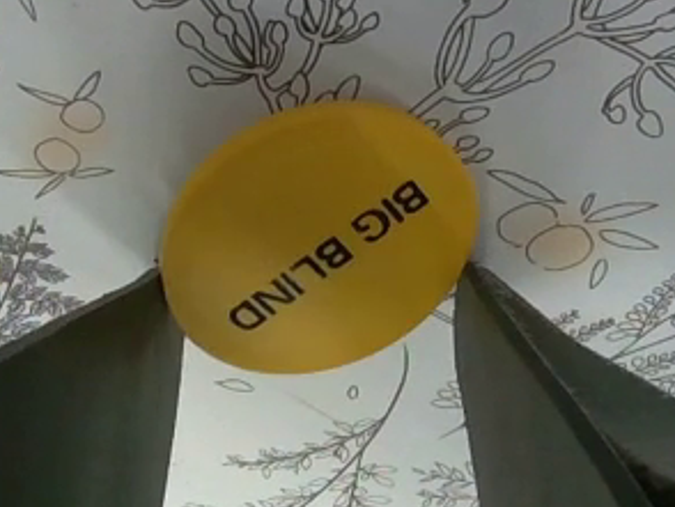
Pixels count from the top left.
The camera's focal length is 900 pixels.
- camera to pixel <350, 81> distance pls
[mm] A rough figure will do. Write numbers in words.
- One hundred twenty-four millimetres.
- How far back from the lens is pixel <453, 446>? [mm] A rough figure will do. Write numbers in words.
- One hundred eighty-six millimetres.
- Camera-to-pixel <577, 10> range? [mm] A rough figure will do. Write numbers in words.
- One hundred sixteen millimetres.
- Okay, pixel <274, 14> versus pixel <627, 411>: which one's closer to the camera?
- Pixel <627, 411>.
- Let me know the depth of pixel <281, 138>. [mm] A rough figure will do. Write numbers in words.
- One hundred twenty-seven millimetres.
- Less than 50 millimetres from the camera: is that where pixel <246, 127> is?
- No.
